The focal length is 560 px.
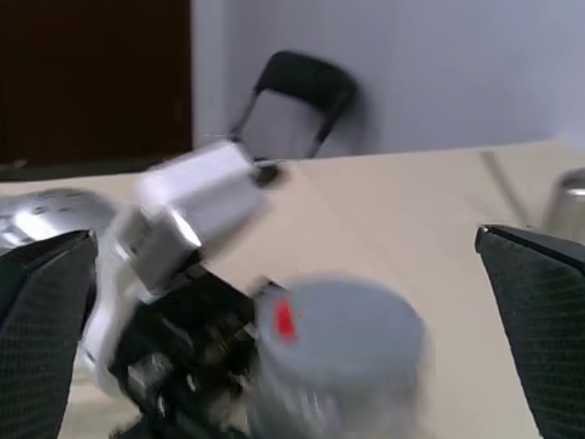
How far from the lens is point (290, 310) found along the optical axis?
19.8cm

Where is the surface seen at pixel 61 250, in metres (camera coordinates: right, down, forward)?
(-0.037, 0.005, 0.087)

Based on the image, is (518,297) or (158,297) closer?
(518,297)

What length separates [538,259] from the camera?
0.087m

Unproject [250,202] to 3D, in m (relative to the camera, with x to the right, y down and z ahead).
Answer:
(-0.016, -0.006, 0.204)

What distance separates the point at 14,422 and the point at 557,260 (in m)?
0.076

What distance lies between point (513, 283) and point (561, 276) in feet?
0.046

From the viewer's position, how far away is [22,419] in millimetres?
67

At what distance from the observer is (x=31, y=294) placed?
72 mm

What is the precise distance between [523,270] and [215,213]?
120mm

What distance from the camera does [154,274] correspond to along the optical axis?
0.686ft

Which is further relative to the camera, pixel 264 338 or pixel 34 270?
pixel 264 338

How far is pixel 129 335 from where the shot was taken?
0.221 m

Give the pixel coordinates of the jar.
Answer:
(340, 347)

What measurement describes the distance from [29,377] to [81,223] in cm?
18.5

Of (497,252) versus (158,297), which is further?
(158,297)

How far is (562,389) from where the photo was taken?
0.081m

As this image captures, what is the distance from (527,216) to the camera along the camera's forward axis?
0.618m
